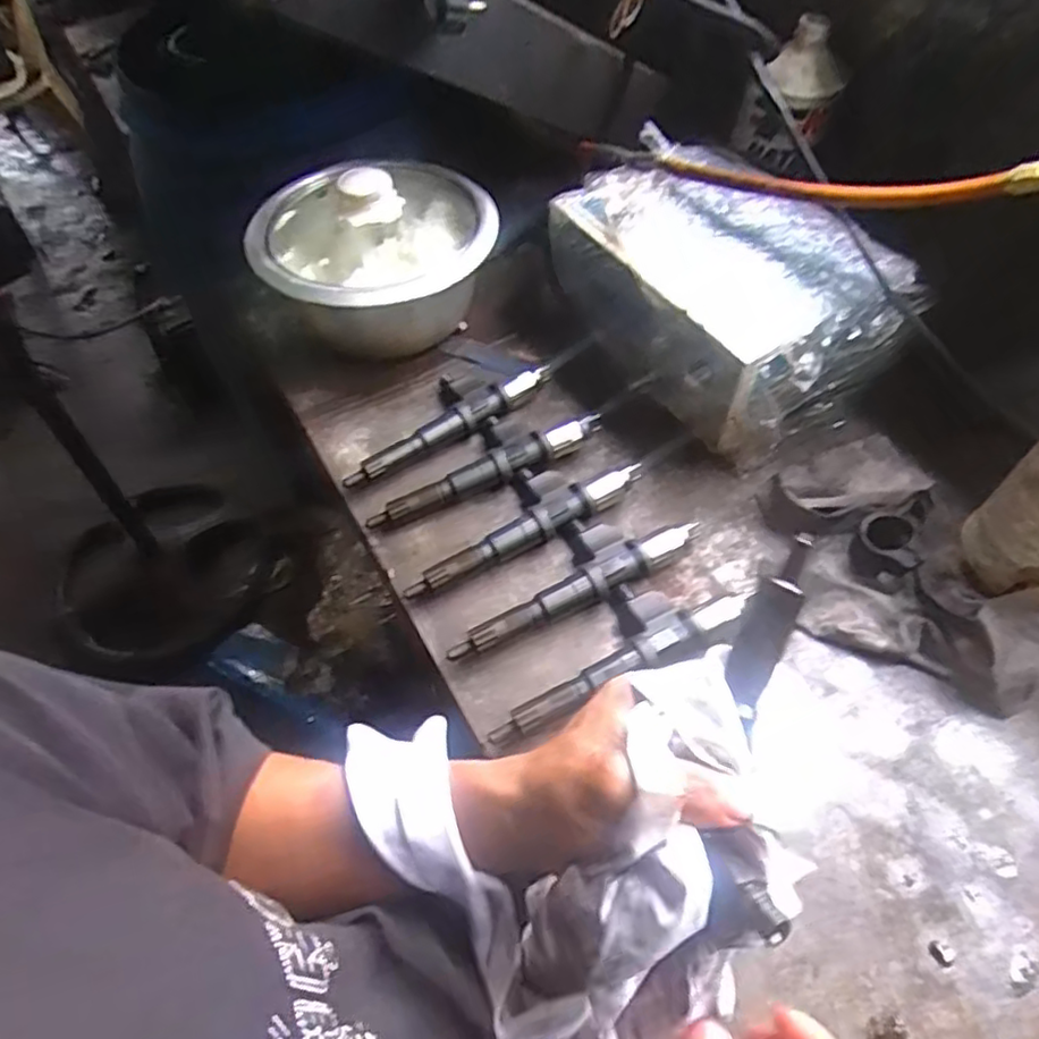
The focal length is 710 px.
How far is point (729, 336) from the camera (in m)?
0.568
